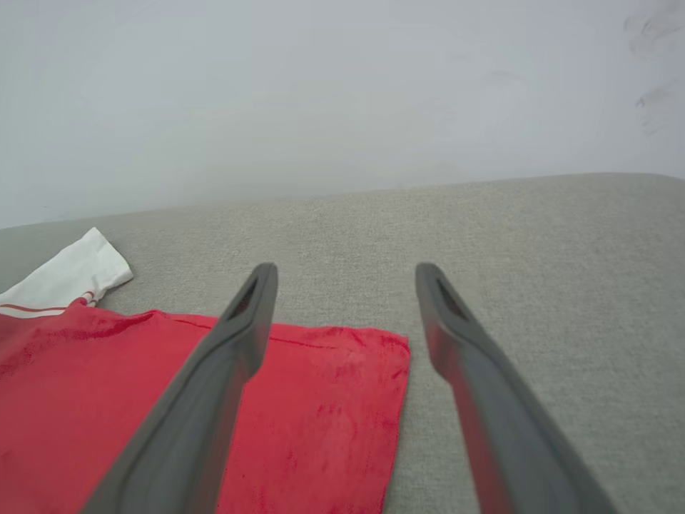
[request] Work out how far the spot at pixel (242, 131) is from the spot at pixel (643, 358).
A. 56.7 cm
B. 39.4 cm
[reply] A
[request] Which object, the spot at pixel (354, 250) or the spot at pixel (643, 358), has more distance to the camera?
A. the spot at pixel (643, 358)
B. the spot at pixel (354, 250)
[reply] B
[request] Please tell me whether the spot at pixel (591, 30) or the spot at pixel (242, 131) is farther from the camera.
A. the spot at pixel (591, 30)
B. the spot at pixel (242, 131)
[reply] B
